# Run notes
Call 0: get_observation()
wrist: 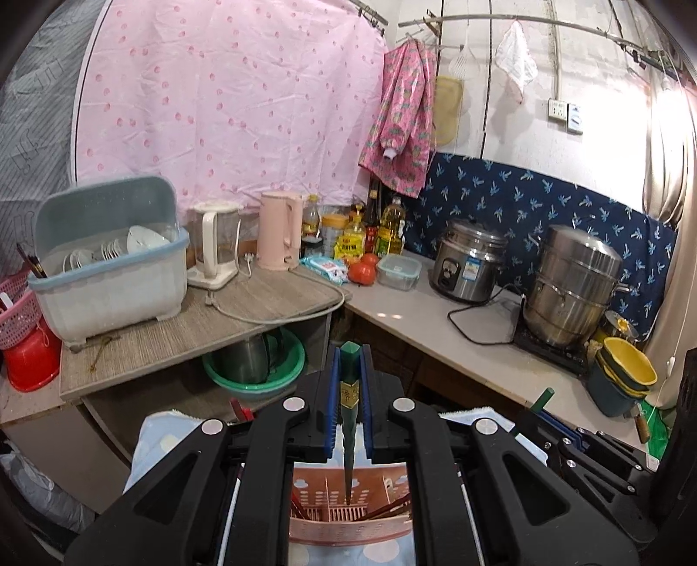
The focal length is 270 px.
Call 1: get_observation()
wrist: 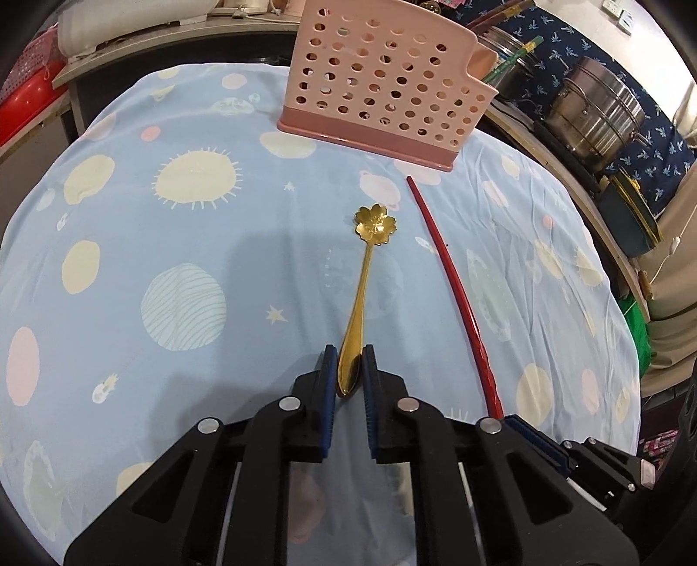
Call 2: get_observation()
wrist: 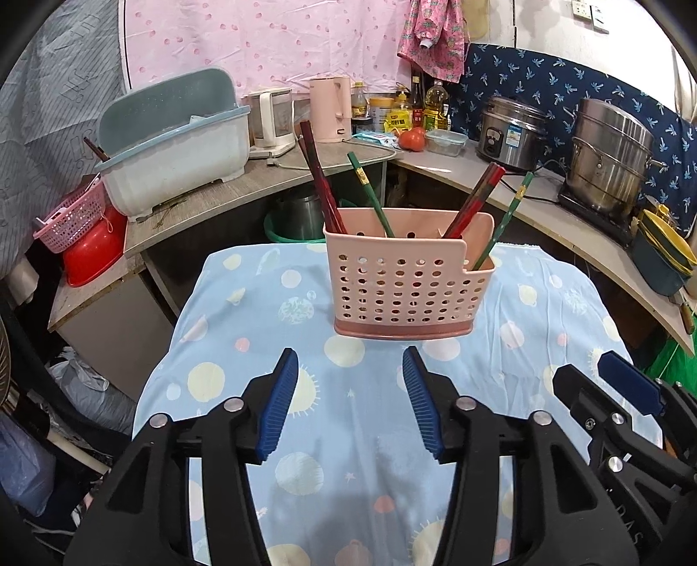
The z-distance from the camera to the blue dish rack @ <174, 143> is 43.4 cm.
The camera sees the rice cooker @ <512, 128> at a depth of 66.0 cm.
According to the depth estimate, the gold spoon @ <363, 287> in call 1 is 15.1 cm from the camera.
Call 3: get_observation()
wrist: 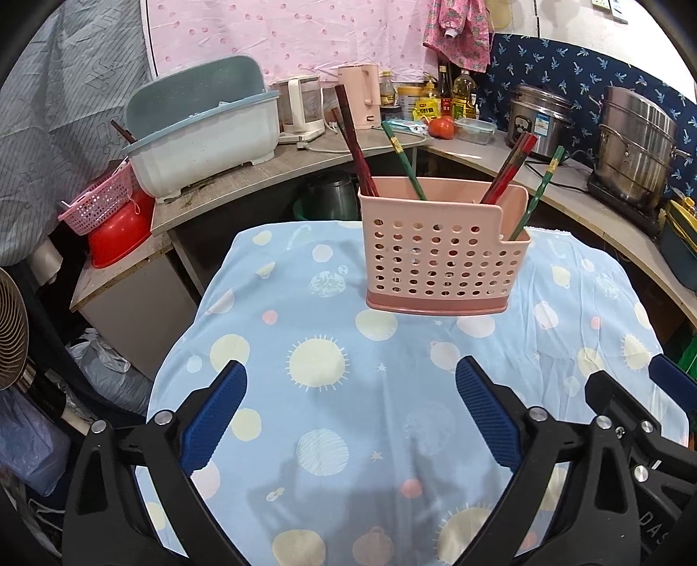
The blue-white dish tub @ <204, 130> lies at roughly 46.5 cm from the camera.
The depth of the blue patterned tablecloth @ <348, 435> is 21.9 cm.
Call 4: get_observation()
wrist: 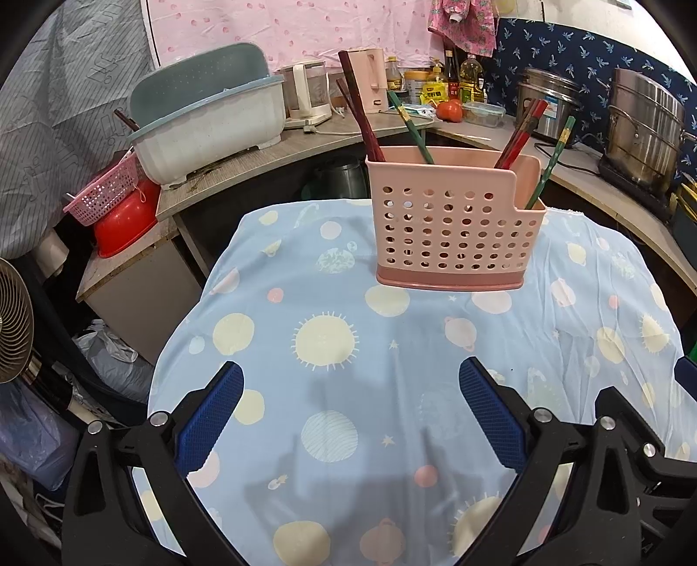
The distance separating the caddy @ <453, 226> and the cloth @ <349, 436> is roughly 21.1 cm.
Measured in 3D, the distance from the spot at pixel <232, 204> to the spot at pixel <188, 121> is 34.3 cm.
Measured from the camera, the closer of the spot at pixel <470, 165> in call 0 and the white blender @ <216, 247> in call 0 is the white blender @ <216, 247> in call 0.
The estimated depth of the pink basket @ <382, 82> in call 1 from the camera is 17.3 cm.
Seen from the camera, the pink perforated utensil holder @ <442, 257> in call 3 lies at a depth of 25.9 cm.
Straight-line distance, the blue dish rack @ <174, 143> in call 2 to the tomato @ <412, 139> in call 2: 74.4 cm.
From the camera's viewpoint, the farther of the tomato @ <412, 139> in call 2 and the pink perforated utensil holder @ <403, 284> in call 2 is the tomato.
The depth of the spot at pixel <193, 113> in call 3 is 58.2 cm.
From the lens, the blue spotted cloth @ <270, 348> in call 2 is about 32.0 cm away.
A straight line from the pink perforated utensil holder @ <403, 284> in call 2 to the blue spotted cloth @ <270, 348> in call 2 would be 18.0 cm long.
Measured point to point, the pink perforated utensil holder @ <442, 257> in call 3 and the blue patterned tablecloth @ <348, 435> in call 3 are 19.6 cm apart.
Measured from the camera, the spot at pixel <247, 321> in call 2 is 34.7 cm away.
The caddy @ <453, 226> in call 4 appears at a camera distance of 23.9 cm.
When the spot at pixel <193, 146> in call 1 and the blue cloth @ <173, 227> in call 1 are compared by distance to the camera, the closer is the blue cloth @ <173, 227> in call 1.
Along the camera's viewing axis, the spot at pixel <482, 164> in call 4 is 24.3 cm out.
